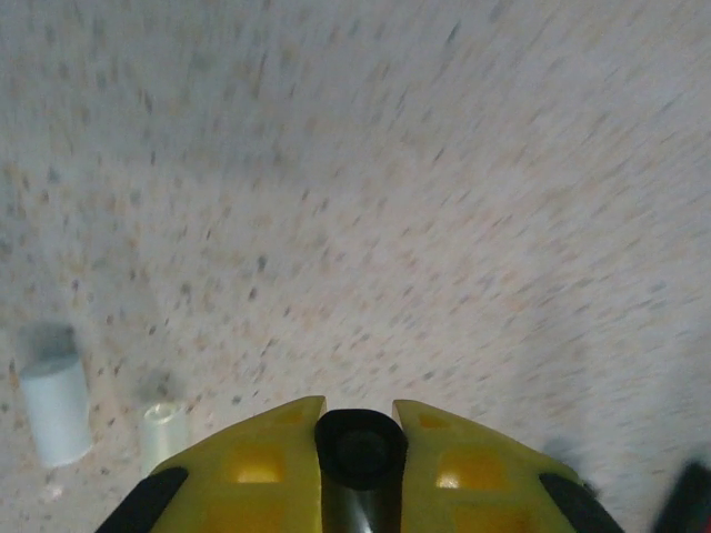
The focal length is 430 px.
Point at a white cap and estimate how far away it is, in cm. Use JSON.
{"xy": [52, 382], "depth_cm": 13.5}
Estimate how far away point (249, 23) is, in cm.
13.5
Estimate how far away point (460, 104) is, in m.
0.154
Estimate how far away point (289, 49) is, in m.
0.139
